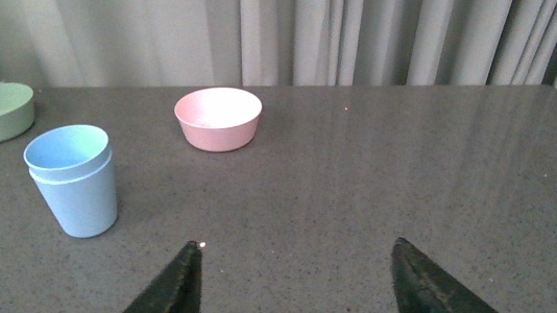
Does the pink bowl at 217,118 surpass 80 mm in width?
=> Yep.
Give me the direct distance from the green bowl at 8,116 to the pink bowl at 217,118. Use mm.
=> 293
